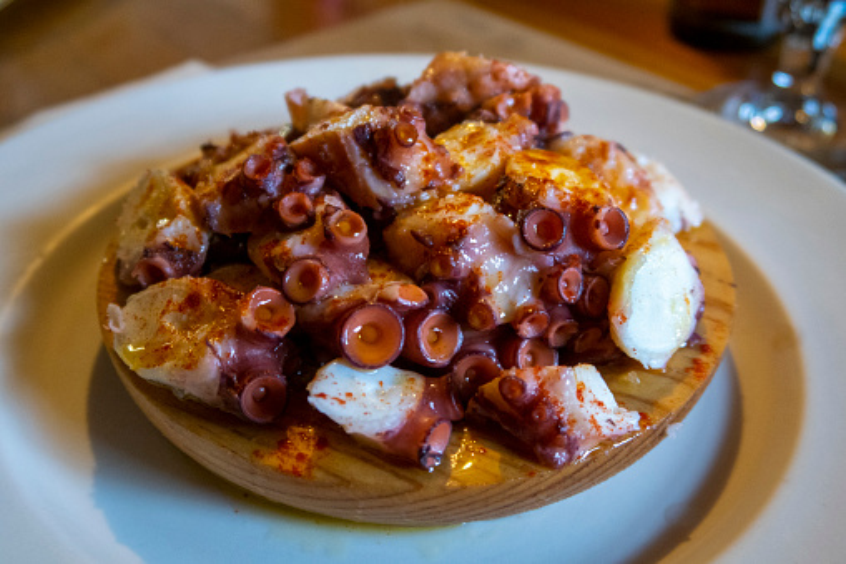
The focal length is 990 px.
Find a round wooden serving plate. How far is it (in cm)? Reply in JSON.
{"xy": [471, 455], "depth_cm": 24.5}
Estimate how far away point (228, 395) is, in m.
0.248
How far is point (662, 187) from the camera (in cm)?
30.6
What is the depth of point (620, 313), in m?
0.256
